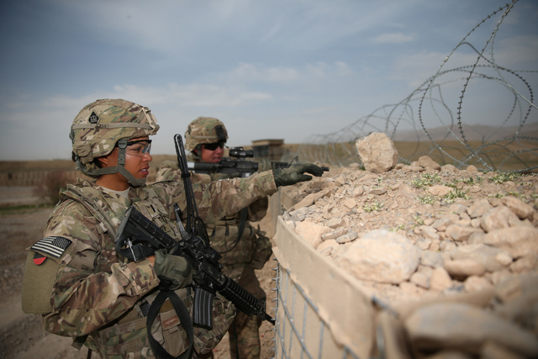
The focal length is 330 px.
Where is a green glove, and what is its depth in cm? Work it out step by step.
Pixel: (296, 173)
Opposite edges: (275, 178), (321, 169)
Size in the image = sqrt((321 - 275)^2 + (178 - 169)^2) = 47 px
True size ≈ 18.3 cm
Distance = focal length * true size / size in the image = 330 * 18.3 / 47 = 128.5 cm
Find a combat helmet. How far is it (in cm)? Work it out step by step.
Pixel: (109, 134)
Opposite edges: (76, 162), (145, 107)
Size in the image = sqrt((145 - 76)^2 + (162 - 107)^2) = 88 px
True size ≈ 28.0 cm
Distance = focal length * true size / size in the image = 330 * 28.0 / 88 = 105.0 cm
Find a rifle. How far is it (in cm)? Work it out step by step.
Pixel: (191, 249)
Opposite edges: (132, 207), (273, 323)
Size in the image = sqrt((273 - 132)^2 + (323 - 207)^2) = 183 px
True size ≈ 58.6 cm
Distance = focal length * true size / size in the image = 330 * 58.6 / 183 = 105.7 cm
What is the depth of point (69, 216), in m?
0.90
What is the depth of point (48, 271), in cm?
81.5
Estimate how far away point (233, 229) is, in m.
1.66
